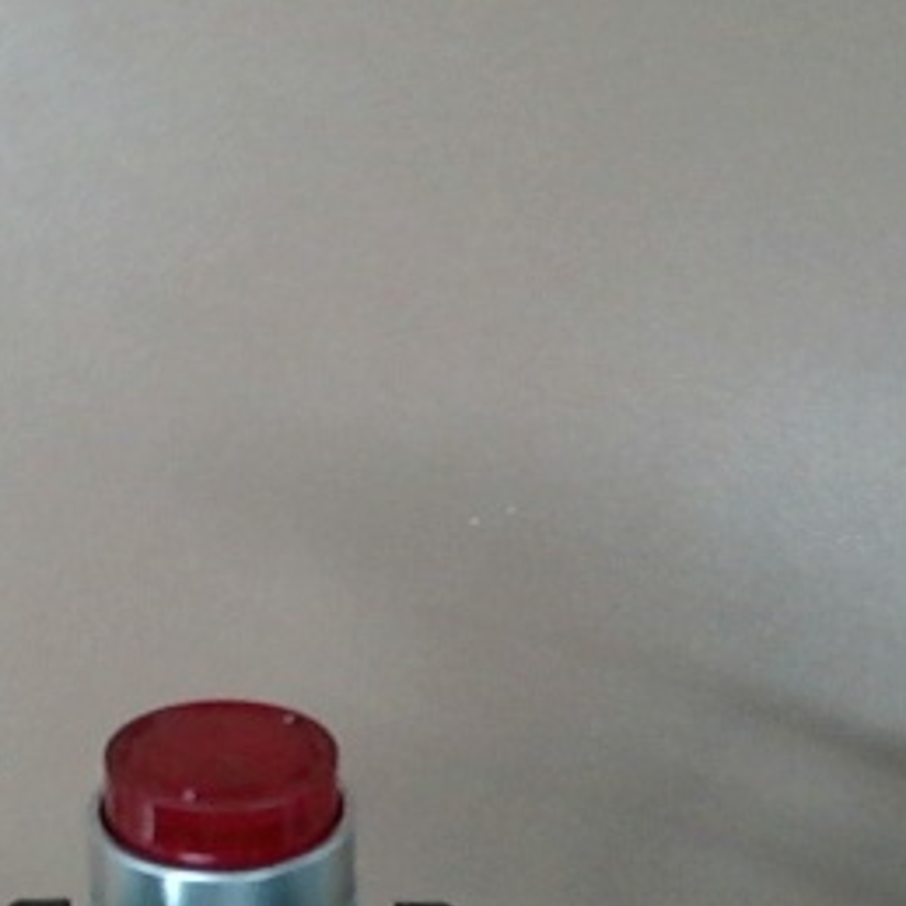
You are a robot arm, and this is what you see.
Before I do anything, I need to know how wide the red button at (218, 788) is. -> 0.9 inches
